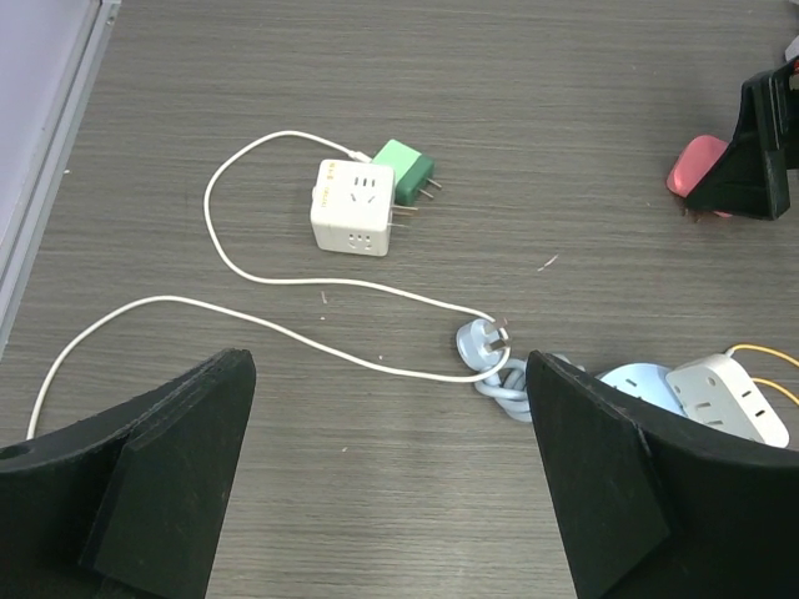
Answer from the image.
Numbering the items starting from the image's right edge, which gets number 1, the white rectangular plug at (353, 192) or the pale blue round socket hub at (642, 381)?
the pale blue round socket hub
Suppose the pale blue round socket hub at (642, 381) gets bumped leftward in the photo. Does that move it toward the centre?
yes
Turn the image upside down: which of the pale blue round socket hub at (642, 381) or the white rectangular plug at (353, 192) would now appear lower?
the white rectangular plug
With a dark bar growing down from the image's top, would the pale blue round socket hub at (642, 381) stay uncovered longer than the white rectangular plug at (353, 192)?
yes
